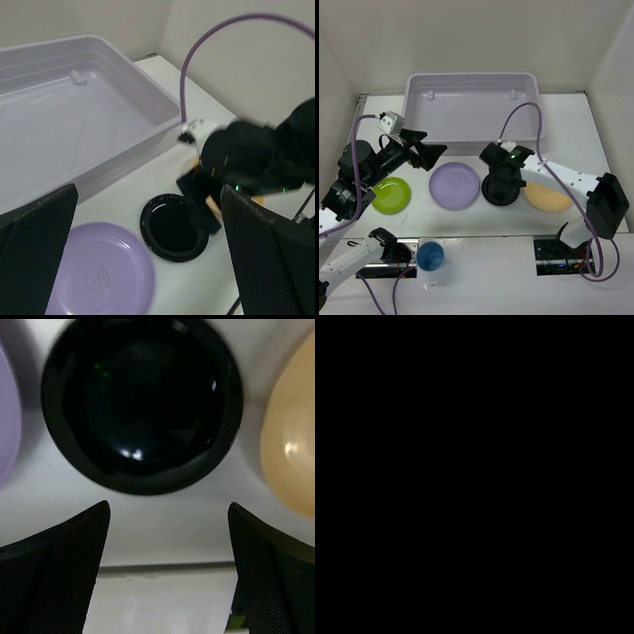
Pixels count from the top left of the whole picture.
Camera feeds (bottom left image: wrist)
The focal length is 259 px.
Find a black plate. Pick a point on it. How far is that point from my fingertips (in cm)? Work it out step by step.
Where the fingertips would meet: at (168, 508), depth ≈ 14.9 cm
Black plate: at (142, 404), depth ≈ 20.2 cm
Ahead = object depth − fingertip depth = 20.2 − 14.9 = 5.3 cm
Right of the fingertips ≈ -2.3 cm
Down from the fingertips ≈ -7.4 cm
Straight-line distance = √(ahead² + right² + down²) = √(5.3² + (-2.3)² + (-7.4)²) = 9.4 cm
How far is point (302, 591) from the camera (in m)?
0.061
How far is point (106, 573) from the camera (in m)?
0.291
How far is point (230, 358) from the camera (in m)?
0.184
